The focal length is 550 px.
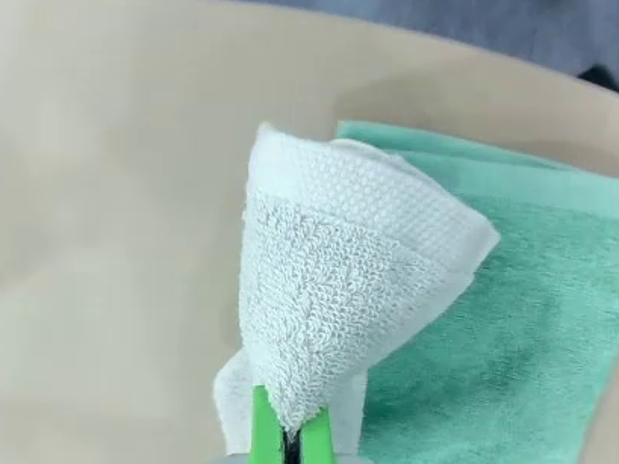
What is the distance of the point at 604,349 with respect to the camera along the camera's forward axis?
0.786 ft

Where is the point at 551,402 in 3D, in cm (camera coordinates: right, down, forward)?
(12.3, 8.3, 24.8)

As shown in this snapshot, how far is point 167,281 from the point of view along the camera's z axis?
14.19 inches

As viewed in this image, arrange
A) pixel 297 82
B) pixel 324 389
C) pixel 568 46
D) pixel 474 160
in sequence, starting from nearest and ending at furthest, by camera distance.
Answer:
pixel 324 389
pixel 474 160
pixel 297 82
pixel 568 46

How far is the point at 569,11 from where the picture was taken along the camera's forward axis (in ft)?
3.418

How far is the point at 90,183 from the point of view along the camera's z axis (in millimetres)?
384

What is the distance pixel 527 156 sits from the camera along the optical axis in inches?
10.94

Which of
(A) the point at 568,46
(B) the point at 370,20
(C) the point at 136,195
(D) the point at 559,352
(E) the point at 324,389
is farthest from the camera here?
(B) the point at 370,20

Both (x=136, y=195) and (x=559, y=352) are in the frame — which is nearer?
(x=559, y=352)

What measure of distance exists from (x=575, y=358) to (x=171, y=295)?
253 millimetres

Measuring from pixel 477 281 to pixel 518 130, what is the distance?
3.39 inches

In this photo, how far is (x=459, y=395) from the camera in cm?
26.7

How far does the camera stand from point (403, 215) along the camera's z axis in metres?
0.135

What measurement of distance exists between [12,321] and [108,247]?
5.32 inches

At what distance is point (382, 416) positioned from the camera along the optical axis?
28.0cm

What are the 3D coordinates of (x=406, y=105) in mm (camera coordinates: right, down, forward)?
(55, -72, 303)

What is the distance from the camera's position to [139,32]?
1.203 feet

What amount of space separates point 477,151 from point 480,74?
0.146 feet

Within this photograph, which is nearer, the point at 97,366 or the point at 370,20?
the point at 97,366

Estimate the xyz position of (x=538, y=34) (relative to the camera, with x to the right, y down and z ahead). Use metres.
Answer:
(0.494, -0.434, 1.071)

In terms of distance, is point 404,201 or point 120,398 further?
point 120,398

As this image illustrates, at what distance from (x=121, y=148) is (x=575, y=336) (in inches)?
12.28

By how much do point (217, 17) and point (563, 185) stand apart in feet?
0.783
